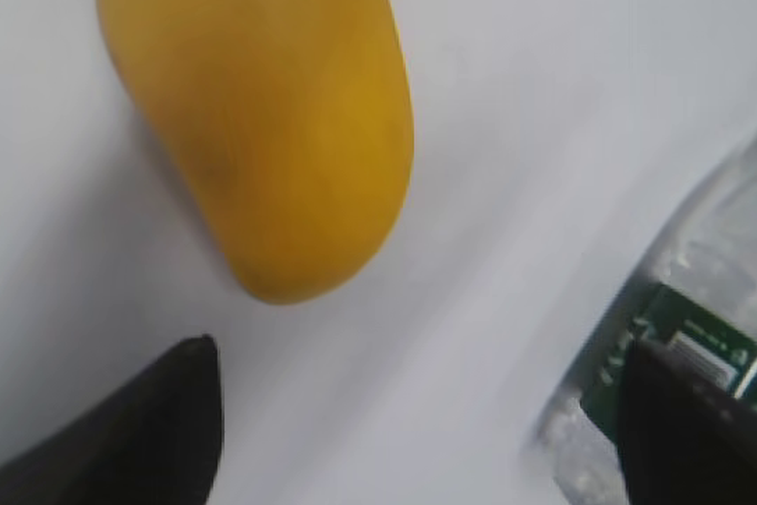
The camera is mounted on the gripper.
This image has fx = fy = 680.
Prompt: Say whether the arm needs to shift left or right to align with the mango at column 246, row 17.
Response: left

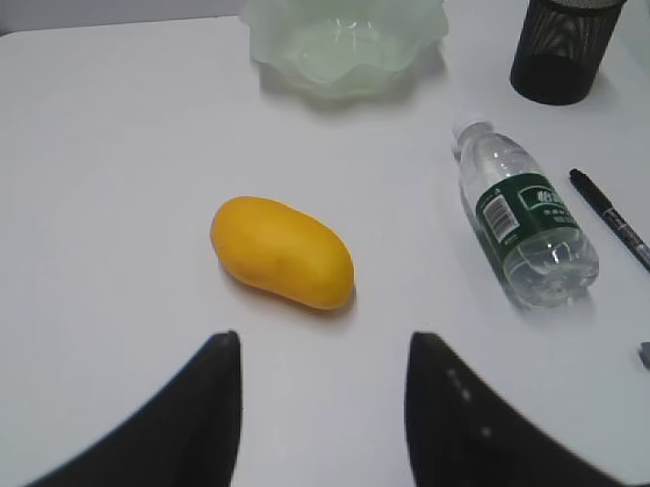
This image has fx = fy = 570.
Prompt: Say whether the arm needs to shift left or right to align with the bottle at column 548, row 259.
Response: right

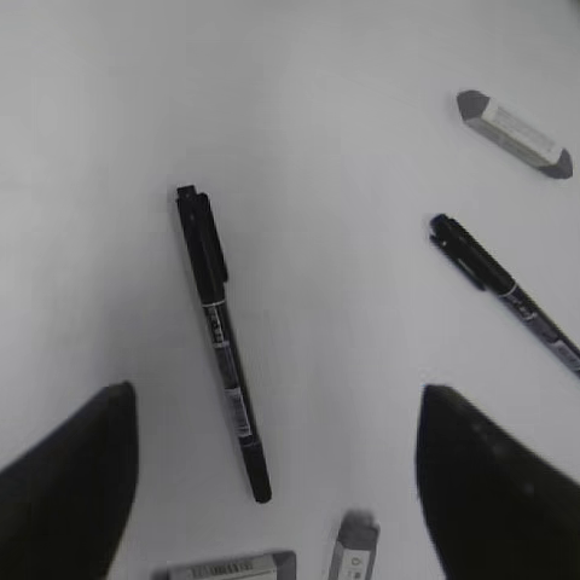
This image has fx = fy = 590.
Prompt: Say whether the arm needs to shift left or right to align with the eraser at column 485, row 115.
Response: right

